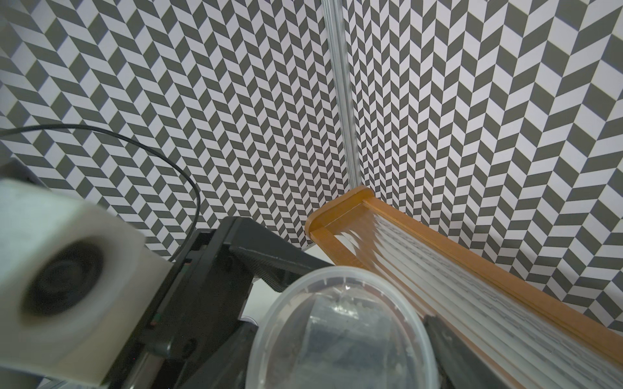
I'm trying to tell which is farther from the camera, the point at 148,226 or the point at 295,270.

the point at 148,226

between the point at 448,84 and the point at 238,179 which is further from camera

the point at 238,179

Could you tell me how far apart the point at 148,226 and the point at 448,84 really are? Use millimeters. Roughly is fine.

about 650 millimeters

